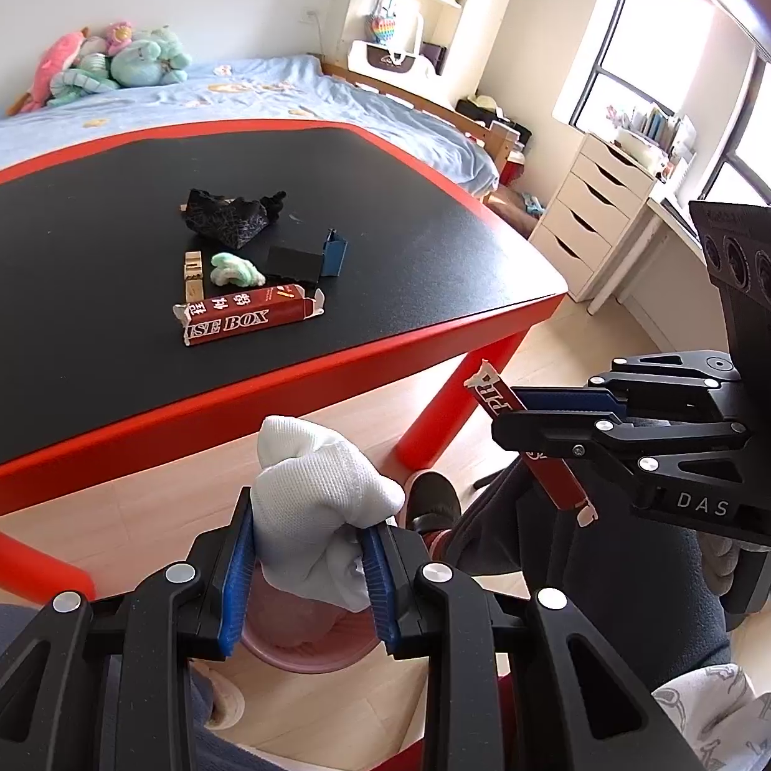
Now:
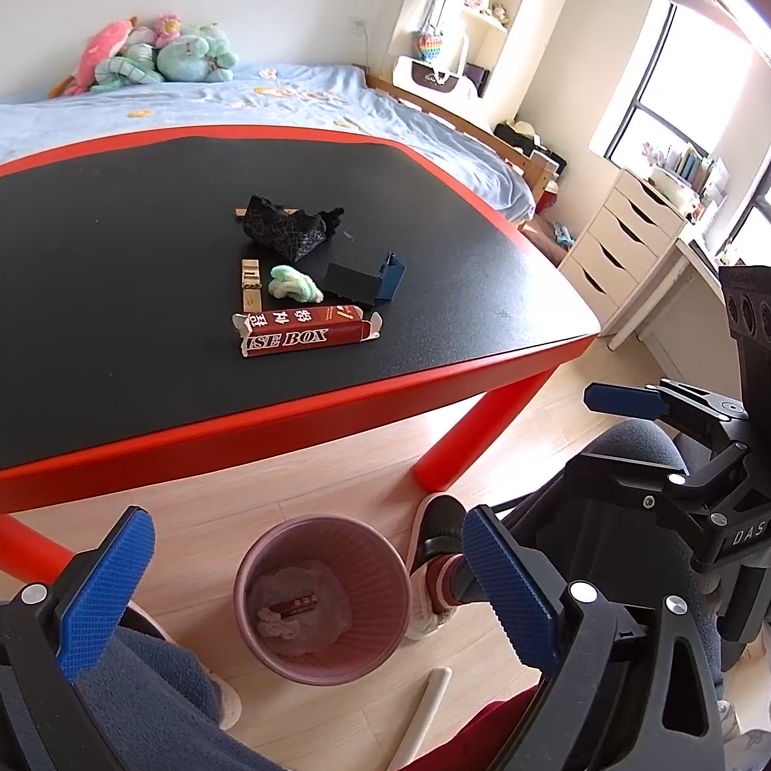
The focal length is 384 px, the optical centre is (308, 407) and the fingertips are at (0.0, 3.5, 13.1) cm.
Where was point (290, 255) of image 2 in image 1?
[232, 243]
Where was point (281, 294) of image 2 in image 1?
[222, 281]
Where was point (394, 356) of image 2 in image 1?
[340, 331]
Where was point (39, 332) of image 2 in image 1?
out of view
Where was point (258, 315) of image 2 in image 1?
[197, 304]
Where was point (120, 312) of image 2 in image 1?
[71, 317]
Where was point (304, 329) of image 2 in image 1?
[243, 312]
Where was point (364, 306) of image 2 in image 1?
[307, 284]
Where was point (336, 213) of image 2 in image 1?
[278, 198]
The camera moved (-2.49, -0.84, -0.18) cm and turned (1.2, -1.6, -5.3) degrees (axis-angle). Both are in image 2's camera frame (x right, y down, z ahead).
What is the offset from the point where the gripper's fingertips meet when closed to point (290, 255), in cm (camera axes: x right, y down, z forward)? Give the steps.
In image 1: (232, 243)
Lens distortion: too large to triangulate
Depth by eye ≈ 27.4 cm
Right of the camera ≈ -1.4 cm
Down from the camera ≈ -11.5 cm
Offset = (right, down, depth) − fingertips = (-1.4, -11.5, 27.4) − (0.0, 3.5, 13.1) = (-1.4, -15.0, 14.3) cm
Between the fingers? no
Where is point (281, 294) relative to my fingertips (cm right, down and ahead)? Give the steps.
In image 1: (222, 281)
Lens distortion: too large to triangulate
Depth by eye ≈ 24.8 cm
Right of the camera ≈ -1.8 cm
Down from the camera ≈ -7.5 cm
Offset = (right, down, depth) − fingertips = (-1.8, -7.5, 24.8) − (0.0, 3.5, 13.1) = (-1.8, -11.0, 11.7) cm
Between the fingers? no
